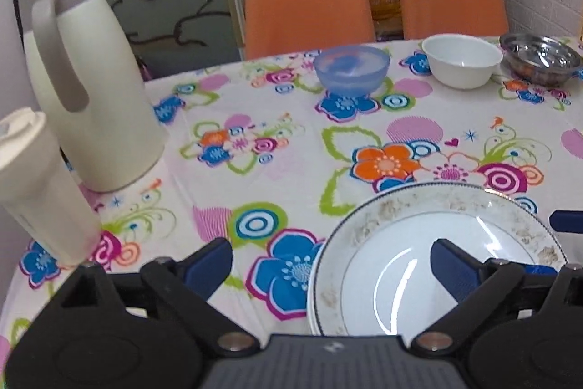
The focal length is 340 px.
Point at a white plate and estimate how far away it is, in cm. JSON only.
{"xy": [372, 283], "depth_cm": 23.1}
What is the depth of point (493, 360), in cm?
5.0
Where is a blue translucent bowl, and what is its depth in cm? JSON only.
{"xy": [367, 61], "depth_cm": 46.7}
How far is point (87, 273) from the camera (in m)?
0.075
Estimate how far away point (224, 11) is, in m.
1.381
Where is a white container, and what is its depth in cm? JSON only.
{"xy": [62, 215], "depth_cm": 23.0}
